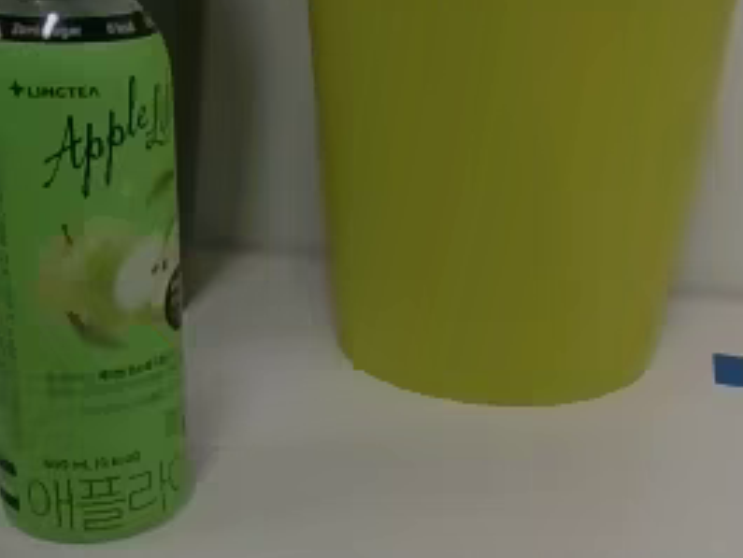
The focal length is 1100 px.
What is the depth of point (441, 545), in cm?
38.1
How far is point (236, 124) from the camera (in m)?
0.624
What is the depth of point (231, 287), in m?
0.600
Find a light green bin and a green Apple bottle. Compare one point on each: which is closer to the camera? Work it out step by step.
Light green bin: pixel (514, 93), depth: about 42.2 cm
Green Apple bottle: pixel (65, 119), depth: about 30.5 cm
Comparison: 30.5 < 42.2
Closer: green Apple bottle
